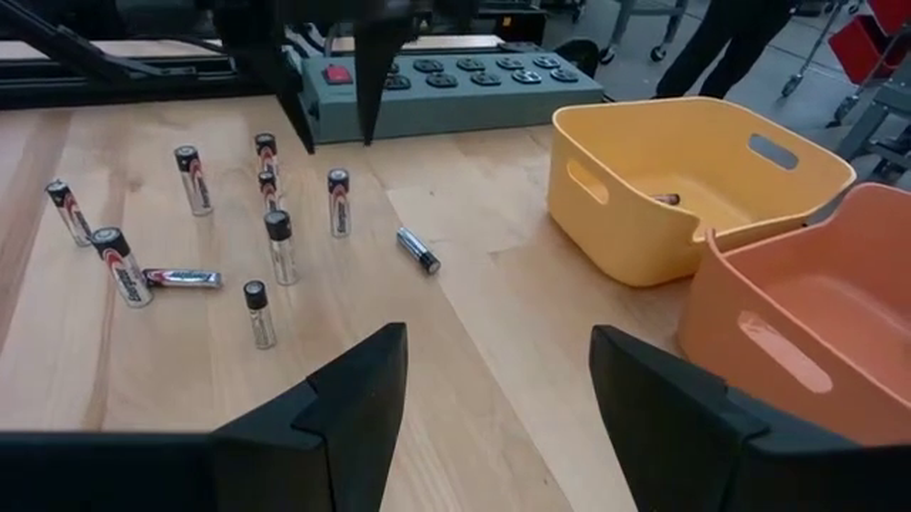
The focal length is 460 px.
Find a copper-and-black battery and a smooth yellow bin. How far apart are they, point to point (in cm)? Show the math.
Copper-and-black battery: pixel (185, 154), depth ≈ 29.8 cm
Smooth yellow bin: pixel (641, 150), depth ≈ 41.5 cm
Gap across the image ≈ 34.3 cm
Depth gap = 41.5 - 29.8 = 11.7 cm
Straight-line distance = sqrt(gap across the image^2 + depth gap^2) = sqrt(34.3^2 + 11.7^2) = 36.2 cm
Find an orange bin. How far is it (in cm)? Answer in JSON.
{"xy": [794, 322], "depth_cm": 20.0}
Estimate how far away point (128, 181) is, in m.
0.35
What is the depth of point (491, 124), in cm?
48.0
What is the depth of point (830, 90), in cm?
335.6
